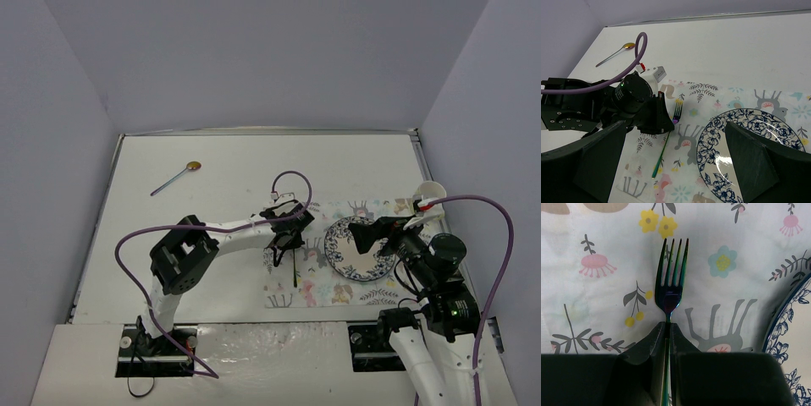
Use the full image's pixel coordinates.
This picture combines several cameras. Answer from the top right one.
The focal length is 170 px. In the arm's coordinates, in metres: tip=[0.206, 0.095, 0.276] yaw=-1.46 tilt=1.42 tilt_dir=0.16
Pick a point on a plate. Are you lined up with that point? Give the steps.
Plate: at (718, 150)
Spot straight below the gripper: (715, 171)
Offset right in the image ≈ 0.012 m
Offset up in the image ≈ 0.046 m
Image right, in the arm's axes = (cos(yaw), sin(yaw)) = (cos(-1.46), sin(-1.46)) = (0.111, -0.994)
Image up, in the arm's axes = (-sin(yaw), cos(yaw)) = (0.994, 0.111)
Move = offset right × image right + offset up × image up = 0.012 × (0.111, -0.994) + 0.046 × (0.994, 0.111) = (0.047, -0.007) m
New position = tip + move = (0.206, 0.095) + (0.047, -0.007) = (0.253, 0.088) m
Length of the move = √(0.047² + (-0.007)²) = 0.048 m
Lined up (within 0.02 m)? 0.048 ≥ 0.02, so no
